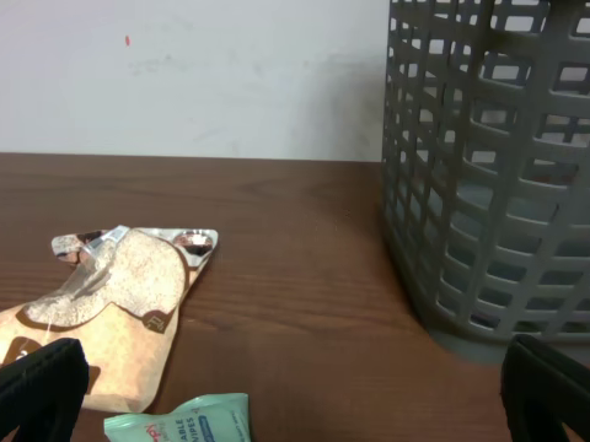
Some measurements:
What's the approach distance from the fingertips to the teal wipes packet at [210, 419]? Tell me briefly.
Approximately 8 centimetres.
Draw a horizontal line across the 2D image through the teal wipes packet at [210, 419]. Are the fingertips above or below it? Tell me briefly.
The fingertips appear above the teal wipes packet at [210, 419] in the 2D image.
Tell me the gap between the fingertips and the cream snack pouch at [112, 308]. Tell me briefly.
approx 25 centimetres
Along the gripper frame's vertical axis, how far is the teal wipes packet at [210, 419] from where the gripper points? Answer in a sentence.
Move 13 centimetres down.
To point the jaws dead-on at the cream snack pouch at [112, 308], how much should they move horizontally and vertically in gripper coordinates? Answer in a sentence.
Go 13 centimetres left and 13 centimetres down.
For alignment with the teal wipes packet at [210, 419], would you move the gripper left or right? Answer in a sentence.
Pretty sure it's left.
